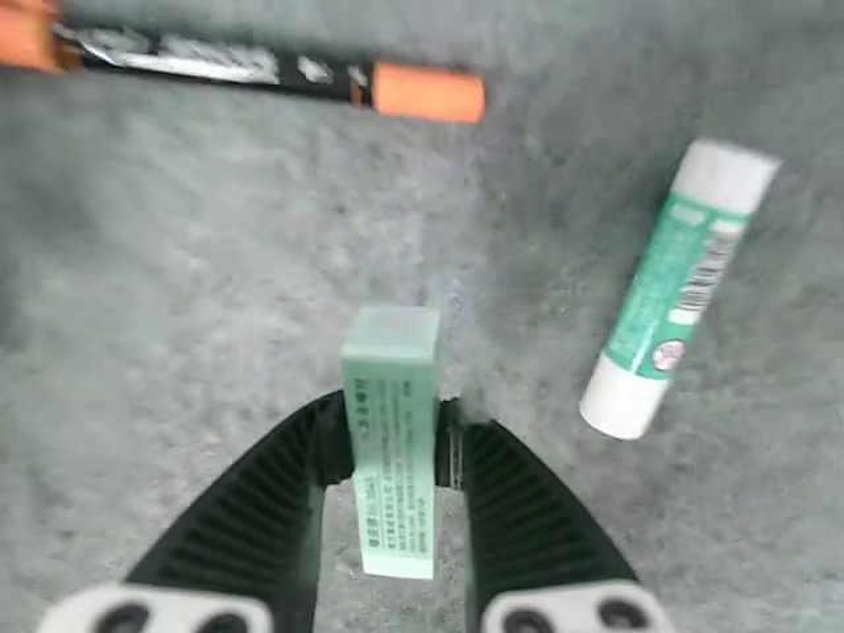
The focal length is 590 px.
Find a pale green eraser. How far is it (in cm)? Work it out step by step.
Pixel: (392, 455)
Edge pixels: (351, 441), (435, 442)
Span in the image = √((435 - 351)² + (442 - 441)²) = 84 px
Actual span ≈ 1.7 cm
Distance from the camera = focal length · actual span / span in the image = 590 · 1.7 / 84 = 11.9 cm
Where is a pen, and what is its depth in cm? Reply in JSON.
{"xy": [265, 67], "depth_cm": 14.2}
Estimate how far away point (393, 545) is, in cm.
13.9
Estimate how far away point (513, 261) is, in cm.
16.8
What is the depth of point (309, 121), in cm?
15.2
